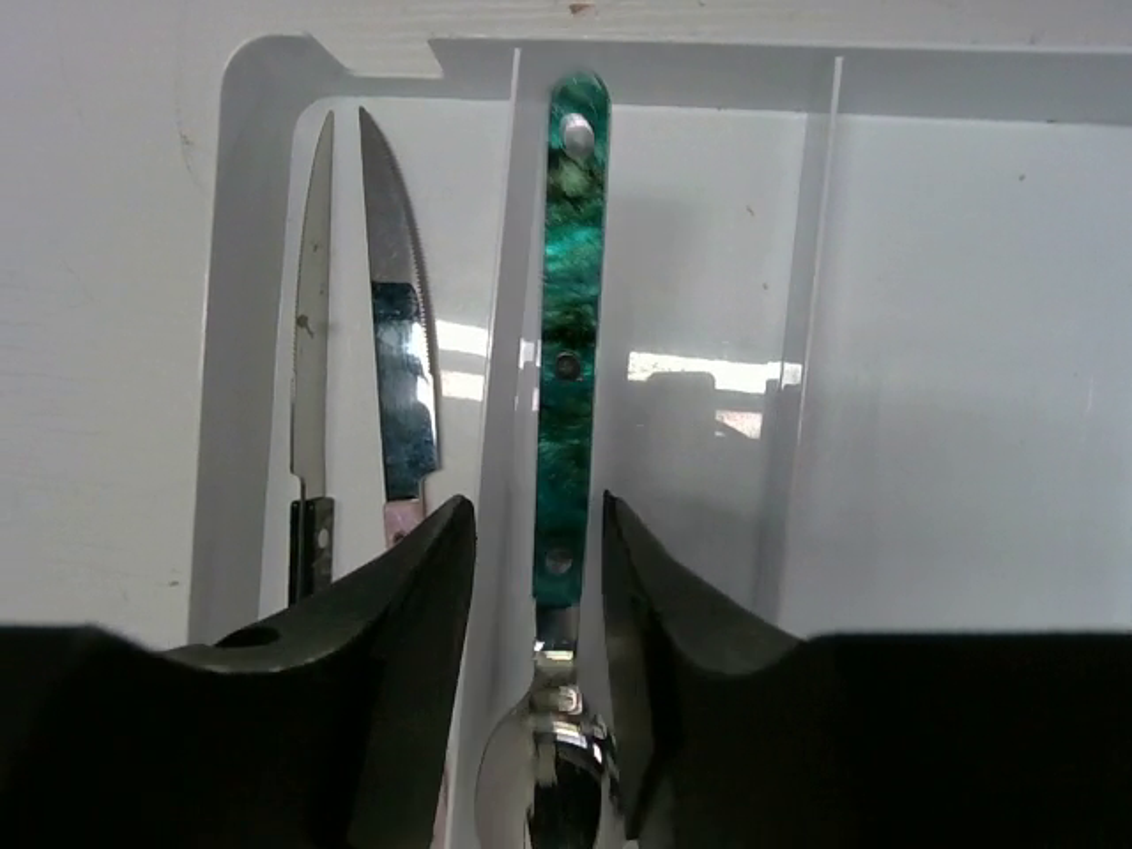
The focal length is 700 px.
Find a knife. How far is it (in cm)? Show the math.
Position in the image: (398, 287)
Opposite edges: (373, 327), (428, 323)
Size in the image = √((428 − 373)² + (327 − 323)²) = 55 px
Physical size ≈ 1.7 cm
Distance = focal length × physical size ÷ size in the image = 700 × 1.7 ÷ 55 = 21.6 cm
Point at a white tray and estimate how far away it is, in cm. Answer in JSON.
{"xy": [862, 414], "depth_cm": 19.6}
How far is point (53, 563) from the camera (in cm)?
23.8
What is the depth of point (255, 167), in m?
0.207
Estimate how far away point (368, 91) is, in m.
0.211
